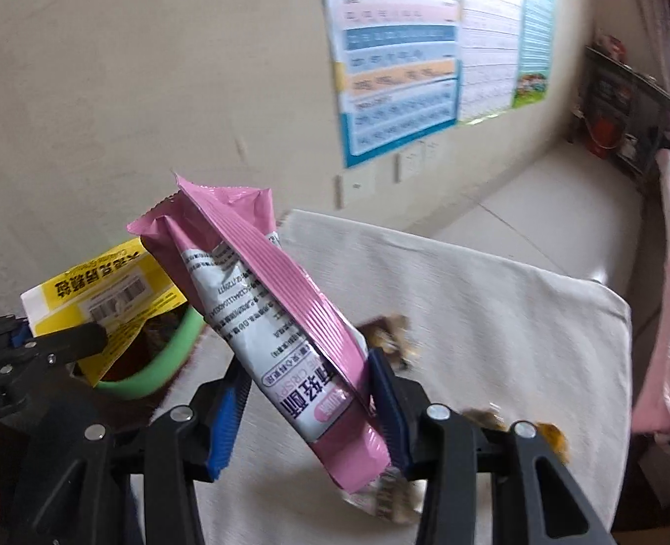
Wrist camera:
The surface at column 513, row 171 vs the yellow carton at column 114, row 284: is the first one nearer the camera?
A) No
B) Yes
A)

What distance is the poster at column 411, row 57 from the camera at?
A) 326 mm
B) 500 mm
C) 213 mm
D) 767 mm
B)

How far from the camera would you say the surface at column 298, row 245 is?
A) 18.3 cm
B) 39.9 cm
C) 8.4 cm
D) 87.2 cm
B)

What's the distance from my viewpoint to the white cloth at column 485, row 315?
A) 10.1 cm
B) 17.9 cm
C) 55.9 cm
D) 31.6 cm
D)

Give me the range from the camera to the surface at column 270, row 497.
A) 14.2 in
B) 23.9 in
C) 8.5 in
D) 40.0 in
C)

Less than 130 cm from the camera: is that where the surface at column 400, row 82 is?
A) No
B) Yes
B)

